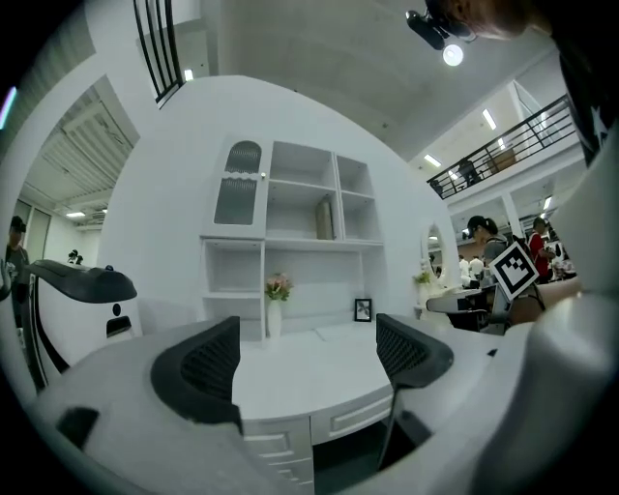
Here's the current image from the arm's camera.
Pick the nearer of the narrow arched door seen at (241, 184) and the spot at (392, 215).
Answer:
the narrow arched door seen at (241, 184)
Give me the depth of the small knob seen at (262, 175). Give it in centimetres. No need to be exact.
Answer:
68 centimetres
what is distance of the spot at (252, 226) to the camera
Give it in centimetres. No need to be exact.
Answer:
63 centimetres
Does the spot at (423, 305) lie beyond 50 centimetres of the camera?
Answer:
yes
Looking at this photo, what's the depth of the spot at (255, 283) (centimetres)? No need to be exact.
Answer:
81 centimetres
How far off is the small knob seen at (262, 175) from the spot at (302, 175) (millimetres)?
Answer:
453 millimetres
